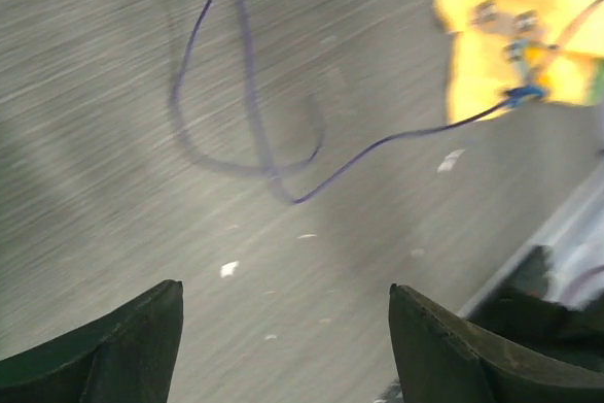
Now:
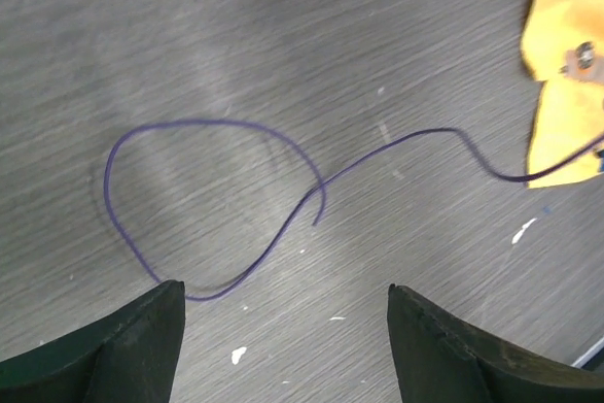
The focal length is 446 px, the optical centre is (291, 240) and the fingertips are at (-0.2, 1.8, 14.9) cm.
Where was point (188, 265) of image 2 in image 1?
[182, 189]
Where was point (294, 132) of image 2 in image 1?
[261, 75]
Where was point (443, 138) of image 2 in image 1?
[383, 80]
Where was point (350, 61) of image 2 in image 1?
[303, 13]
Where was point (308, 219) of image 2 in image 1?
[277, 149]
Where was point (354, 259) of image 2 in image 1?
[317, 184]
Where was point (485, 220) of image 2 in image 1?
[420, 150]
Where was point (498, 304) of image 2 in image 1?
[435, 223]
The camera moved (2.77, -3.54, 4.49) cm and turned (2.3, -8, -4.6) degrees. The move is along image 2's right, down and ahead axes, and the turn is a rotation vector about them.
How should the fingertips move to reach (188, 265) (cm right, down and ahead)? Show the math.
In image 1: (182, 189)
Lens distortion: small
With the camera's turn undone = (182, 189) rotated by (-2.3, 8, 4.6) degrees = (250, 202)
Shift in y = 202 - 265 = -63 px
Pixels from centre = 202 - 240 = -38 px
Depth = (focal length × move down - pixels from centre × move ahead) / shift = (446 × (-3.54) - (-38) × 4.49) / (-63) = (-1578.84 - (-170.62)) / (-63) = -1408.22 / (-63) = 22.4 cm
Right of the camera = (x - centre x) × depth / focal length = (188 - 291) × 22.4 / 446 = -5.2 cm
Down from the camera = (y - centre y) × depth / focal length = (265 - 240) × 22.4 / 446 = 1.3 cm
From the fingertips = (right, down, depth) - fingertips = (-5.2, 1.3, 22.4) - (-0.2, 1.8, 14.9) = (-5.0, -0.5, 7.5) cm
Would closing now pinch that exact spot? no
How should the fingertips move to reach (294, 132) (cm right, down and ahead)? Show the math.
In image 1: (261, 75)
Lens distortion: small
With the camera's turn undone = (261, 75) rotated by (-2.3, 8, 4.6) degrees = (336, 95)
Shift in x = 336 - 294 = 42 px
Pixels from centre = 336 - 291 = 45 px
Depth = (focal length × move right - pixels from centre × move ahead) / shift = (446 × 2.77 - 45 × 4.49) / 42 = (1235.42 - 202.05) / 42 = 1033.37 / 42 = 24.6 cm
Right of the camera = (x - centre x) × depth / focal length = (294 - 291) × 24.6 / 446 = 0.2 cm
Down from the camera = (y - centre y) × depth / focal length = (132 - 240) × 24.6 / 446 = -6.0 cm
From the fingertips = (right, down, depth) - fingertips = (0.2, -6.0, 24.6) - (-0.2, 1.8, 14.9) = (0.4, -7.8, 9.7) cm
Would closing now pinch that exact spot? no
